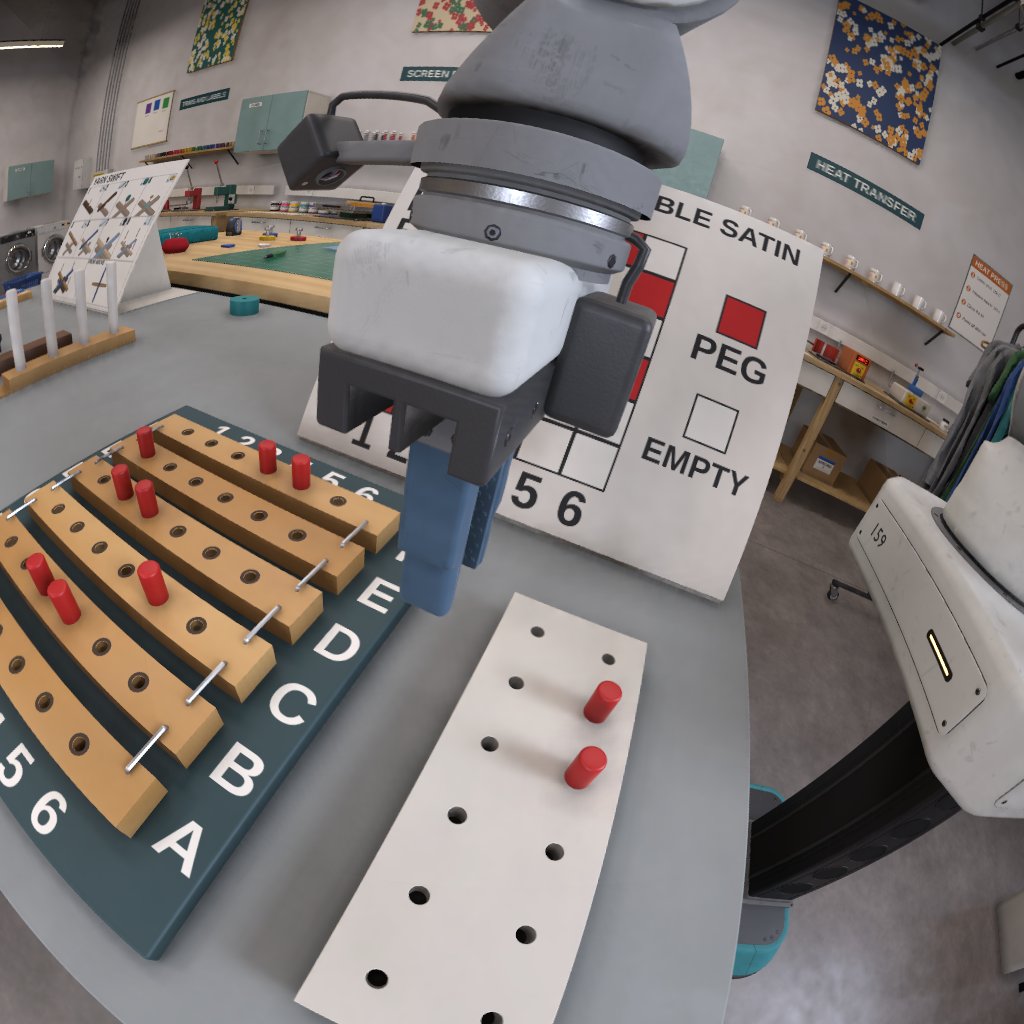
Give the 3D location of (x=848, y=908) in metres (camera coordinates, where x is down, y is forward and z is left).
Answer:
(1.066, 0.736, -0.904)

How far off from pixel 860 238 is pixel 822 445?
1.46 metres

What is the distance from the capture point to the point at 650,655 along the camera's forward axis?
0.27m

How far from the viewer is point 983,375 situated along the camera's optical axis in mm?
1059

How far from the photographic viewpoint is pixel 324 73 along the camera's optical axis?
2.55 metres

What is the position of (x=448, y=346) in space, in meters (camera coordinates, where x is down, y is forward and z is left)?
(-0.032, 0.089, 0.012)

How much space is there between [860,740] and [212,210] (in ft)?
17.36

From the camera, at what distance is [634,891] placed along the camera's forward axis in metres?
0.15

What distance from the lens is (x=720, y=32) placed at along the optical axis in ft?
5.74

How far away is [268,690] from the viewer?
183 mm

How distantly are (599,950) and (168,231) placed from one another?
1725mm

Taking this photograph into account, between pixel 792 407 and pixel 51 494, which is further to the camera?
pixel 792 407

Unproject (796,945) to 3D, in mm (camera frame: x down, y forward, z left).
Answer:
(1054, 668, -691)

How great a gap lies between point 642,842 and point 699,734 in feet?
0.24

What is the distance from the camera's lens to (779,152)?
2095mm

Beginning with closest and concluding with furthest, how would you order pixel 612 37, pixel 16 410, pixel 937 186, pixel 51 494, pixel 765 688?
1. pixel 612 37
2. pixel 51 494
3. pixel 16 410
4. pixel 765 688
5. pixel 937 186

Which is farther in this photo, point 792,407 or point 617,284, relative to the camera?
point 792,407

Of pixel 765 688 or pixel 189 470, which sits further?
pixel 765 688

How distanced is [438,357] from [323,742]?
0.572ft

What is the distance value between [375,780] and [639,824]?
119 millimetres

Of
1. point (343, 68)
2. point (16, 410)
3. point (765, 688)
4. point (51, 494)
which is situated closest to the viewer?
point (51, 494)

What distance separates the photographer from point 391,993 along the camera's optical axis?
0.307 feet

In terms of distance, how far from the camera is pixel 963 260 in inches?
74.48
